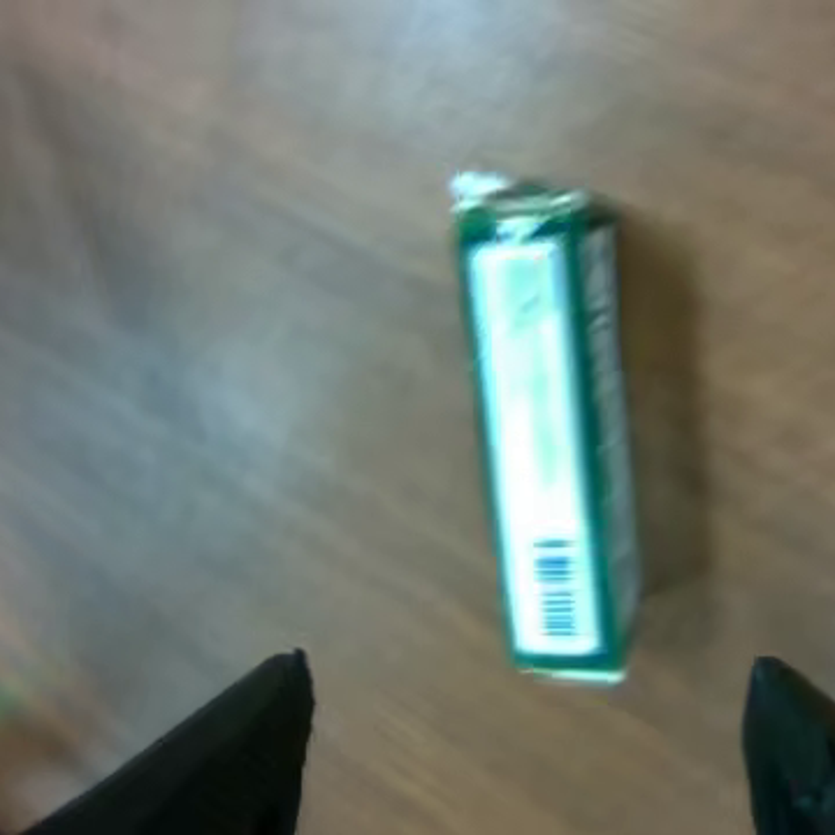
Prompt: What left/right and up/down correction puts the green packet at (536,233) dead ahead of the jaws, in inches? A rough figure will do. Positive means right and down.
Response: (+0, -2)

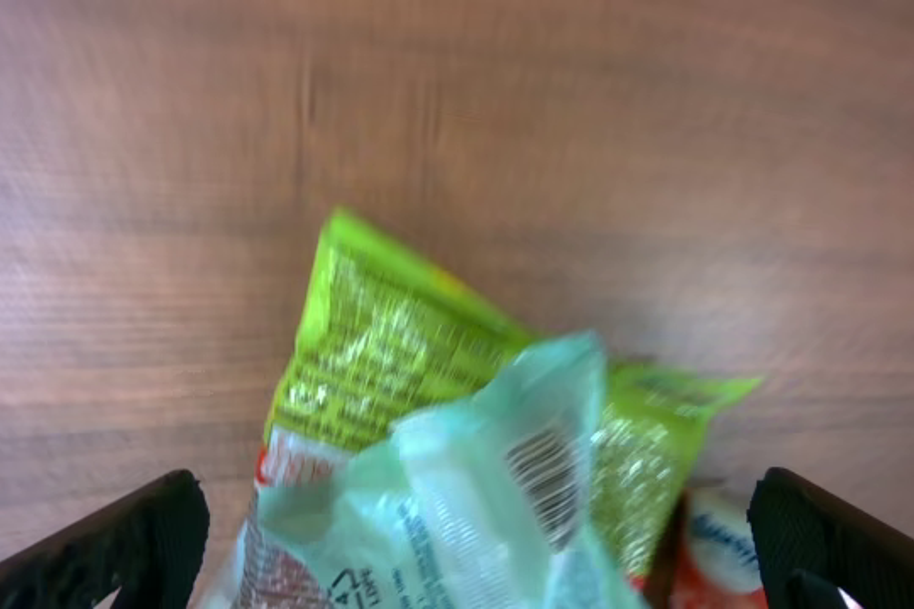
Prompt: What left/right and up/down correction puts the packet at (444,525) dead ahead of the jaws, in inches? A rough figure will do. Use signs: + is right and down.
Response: (+0, +1)

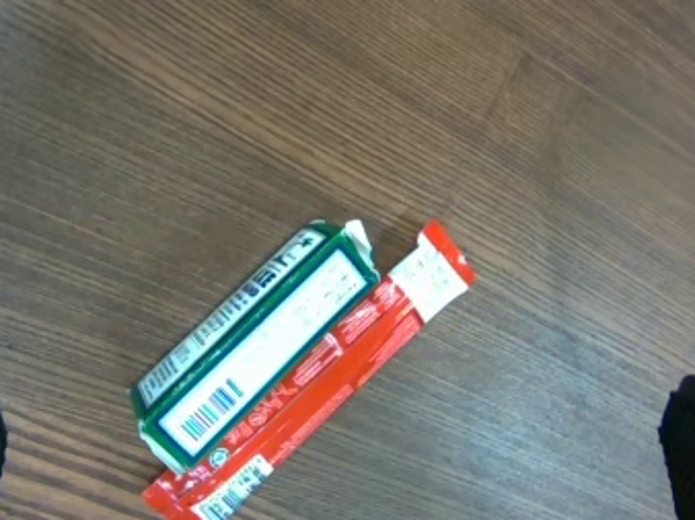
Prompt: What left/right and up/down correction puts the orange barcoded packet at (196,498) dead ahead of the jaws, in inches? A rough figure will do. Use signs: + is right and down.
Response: (-2, +6)

